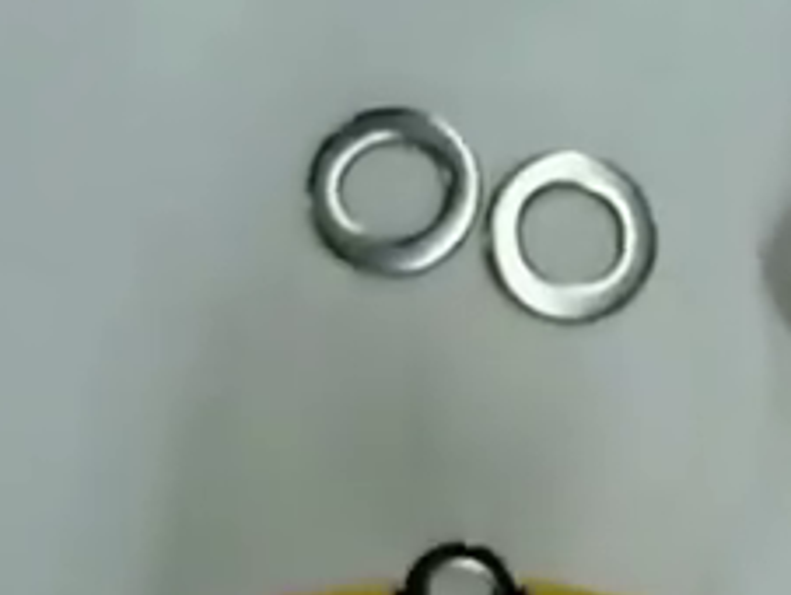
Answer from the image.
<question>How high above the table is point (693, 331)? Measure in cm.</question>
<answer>roughly 0.0 cm</answer>
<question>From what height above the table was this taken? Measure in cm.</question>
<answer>roughly 14.5 cm</answer>
